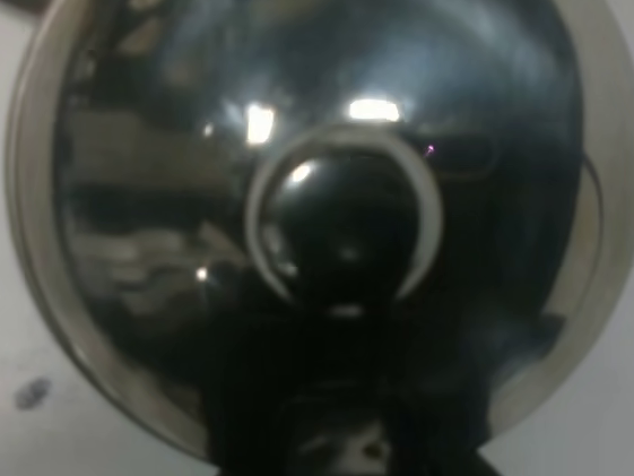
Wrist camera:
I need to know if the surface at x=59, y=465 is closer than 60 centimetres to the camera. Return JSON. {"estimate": true}
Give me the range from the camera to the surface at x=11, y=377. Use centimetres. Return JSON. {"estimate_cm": 21.9}
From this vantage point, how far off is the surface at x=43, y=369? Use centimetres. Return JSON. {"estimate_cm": 22.6}
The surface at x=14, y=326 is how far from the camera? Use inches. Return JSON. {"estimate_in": 8.5}
